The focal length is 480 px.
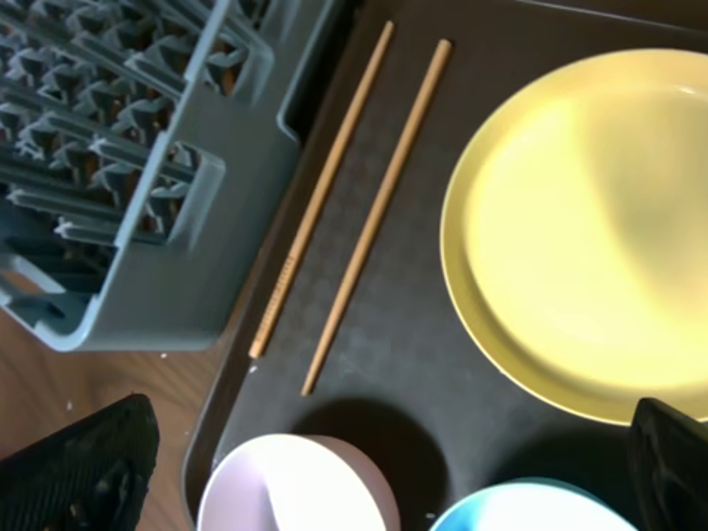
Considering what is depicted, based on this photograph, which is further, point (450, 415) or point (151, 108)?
point (151, 108)

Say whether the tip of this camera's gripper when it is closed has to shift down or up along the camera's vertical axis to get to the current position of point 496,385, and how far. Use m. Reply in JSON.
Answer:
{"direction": "down", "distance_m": 0.033}

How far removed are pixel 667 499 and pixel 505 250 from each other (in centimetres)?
19.3

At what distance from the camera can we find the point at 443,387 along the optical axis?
0.275 meters

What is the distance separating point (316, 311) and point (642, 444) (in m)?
0.241

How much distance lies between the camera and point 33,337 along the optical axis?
43.7 cm

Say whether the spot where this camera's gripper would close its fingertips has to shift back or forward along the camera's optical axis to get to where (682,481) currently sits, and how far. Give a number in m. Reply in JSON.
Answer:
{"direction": "back", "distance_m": 0.018}

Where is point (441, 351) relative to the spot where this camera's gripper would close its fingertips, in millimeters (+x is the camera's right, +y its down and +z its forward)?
(45, 16, 183)

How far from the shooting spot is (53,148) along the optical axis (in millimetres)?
425

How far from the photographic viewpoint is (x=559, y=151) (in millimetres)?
257

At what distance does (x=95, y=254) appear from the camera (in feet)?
1.304

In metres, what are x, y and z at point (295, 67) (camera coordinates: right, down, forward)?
(-0.036, -0.123, 0.300)

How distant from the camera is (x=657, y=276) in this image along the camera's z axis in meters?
0.232

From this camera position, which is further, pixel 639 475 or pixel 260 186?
pixel 260 186

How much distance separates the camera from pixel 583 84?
9.73 inches

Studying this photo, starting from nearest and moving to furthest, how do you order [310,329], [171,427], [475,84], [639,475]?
[639,475], [475,84], [310,329], [171,427]

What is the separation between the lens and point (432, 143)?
0.959 feet

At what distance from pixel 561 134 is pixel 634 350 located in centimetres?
12.1

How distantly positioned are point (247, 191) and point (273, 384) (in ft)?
0.421

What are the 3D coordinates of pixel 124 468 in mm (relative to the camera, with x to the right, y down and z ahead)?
(-40, 36, 87)

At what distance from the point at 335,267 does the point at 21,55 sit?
36.7 centimetres

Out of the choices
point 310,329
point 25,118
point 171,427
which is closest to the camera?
point 310,329

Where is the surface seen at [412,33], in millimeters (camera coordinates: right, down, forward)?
(38, -150, 305)

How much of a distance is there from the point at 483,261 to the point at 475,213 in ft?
0.093

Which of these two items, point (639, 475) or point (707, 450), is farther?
point (639, 475)

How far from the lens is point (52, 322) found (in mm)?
290

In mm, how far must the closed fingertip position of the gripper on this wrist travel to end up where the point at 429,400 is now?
192
